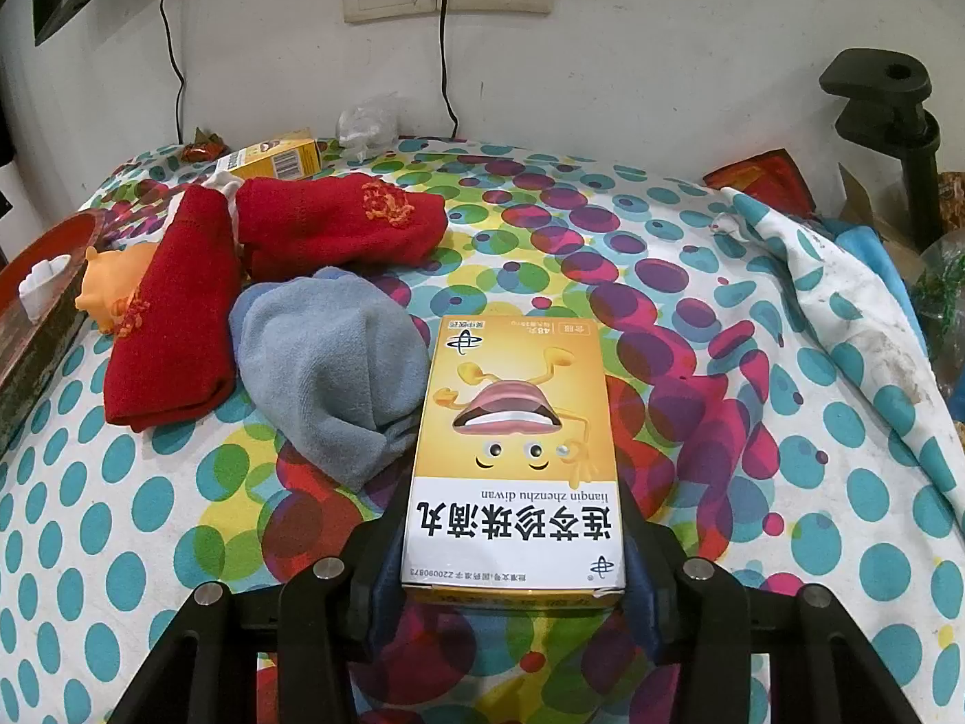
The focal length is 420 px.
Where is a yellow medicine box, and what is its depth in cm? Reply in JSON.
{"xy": [515, 457], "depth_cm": 10.4}
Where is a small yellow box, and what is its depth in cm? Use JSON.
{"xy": [278, 158], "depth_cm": 24.9}
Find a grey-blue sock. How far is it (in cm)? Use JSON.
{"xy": [330, 368], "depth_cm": 10.5}
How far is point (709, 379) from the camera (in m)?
0.151
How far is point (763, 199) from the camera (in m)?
0.257
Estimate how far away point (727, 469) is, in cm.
11.3
